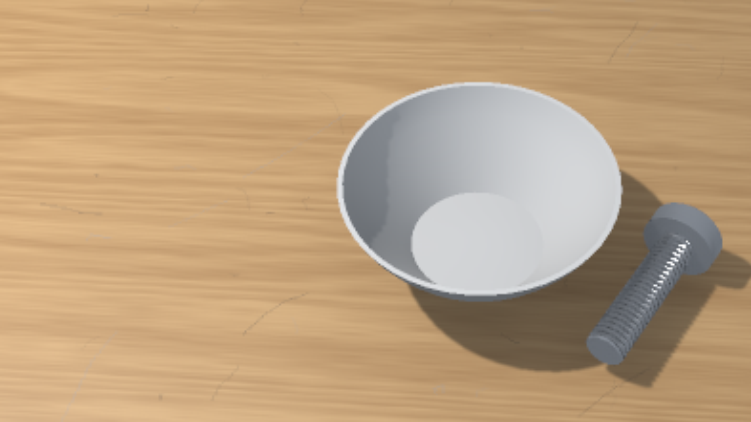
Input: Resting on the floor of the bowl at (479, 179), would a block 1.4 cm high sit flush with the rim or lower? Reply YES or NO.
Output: YES.
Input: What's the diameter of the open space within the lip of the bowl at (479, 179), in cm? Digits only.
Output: 8.0
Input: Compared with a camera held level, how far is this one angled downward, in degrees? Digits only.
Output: 50
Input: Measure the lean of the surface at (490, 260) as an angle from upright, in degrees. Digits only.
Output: 90
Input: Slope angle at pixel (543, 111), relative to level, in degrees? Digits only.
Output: 64
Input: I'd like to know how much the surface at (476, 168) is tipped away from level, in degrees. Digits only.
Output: 53
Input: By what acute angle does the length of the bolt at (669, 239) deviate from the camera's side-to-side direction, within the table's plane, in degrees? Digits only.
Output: 53
